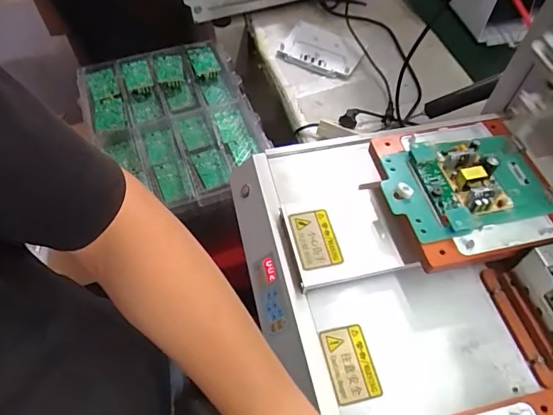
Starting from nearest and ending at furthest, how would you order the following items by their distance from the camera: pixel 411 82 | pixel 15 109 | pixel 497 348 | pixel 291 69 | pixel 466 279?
pixel 15 109
pixel 497 348
pixel 466 279
pixel 411 82
pixel 291 69

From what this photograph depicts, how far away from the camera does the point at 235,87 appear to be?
1.036m

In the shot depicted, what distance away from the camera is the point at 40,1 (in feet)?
4.896

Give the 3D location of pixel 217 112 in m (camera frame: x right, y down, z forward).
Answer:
(-0.134, -0.214, 0.954)

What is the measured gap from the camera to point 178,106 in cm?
100.0

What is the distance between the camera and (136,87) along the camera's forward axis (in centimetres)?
101.1

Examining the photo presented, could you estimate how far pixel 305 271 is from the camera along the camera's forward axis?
0.507 metres

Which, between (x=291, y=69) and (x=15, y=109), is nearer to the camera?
(x=15, y=109)

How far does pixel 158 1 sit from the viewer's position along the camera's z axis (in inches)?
60.53

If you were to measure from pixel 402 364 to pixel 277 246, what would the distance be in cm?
20.2

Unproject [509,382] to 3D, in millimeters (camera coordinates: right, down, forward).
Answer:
(253, 190, 460)

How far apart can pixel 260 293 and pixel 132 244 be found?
0.270m

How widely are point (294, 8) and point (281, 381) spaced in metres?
0.956

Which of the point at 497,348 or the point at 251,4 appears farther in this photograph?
the point at 251,4

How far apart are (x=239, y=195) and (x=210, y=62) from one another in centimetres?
52.2

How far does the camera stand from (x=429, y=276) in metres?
0.535

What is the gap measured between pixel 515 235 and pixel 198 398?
109.1 centimetres

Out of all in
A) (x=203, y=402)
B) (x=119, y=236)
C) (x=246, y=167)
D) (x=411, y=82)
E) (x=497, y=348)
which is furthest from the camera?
(x=203, y=402)

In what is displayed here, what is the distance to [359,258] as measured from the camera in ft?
1.717

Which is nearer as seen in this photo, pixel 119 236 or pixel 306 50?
pixel 119 236

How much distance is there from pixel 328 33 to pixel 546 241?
2.407ft

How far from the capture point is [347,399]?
1.477 ft

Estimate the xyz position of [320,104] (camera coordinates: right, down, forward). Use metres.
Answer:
(0.094, -0.222, 0.911)
